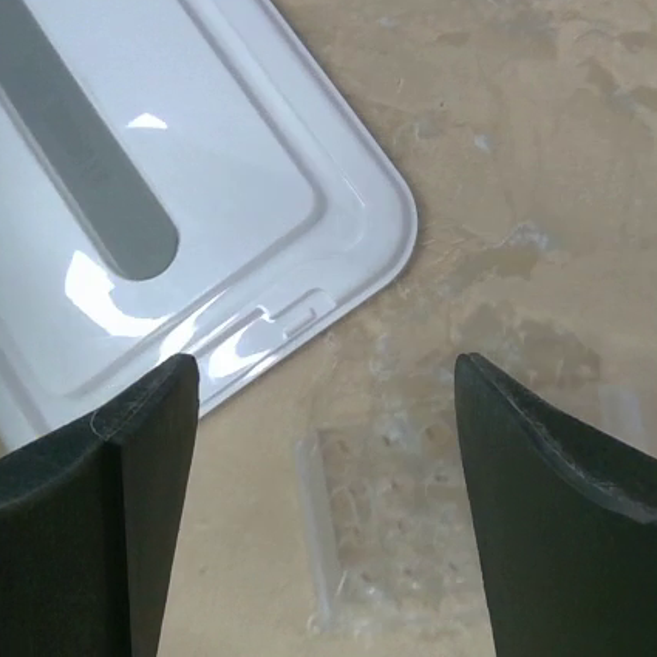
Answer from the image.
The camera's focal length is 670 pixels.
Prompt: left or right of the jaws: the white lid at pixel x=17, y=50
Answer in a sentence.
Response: The white lid at pixel x=17, y=50 is positioned to the gripper's left.

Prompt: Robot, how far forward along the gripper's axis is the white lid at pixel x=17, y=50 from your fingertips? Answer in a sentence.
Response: Looking down the gripper's axis, the fingertips are behind the white lid at pixel x=17, y=50 by 20.3 cm.

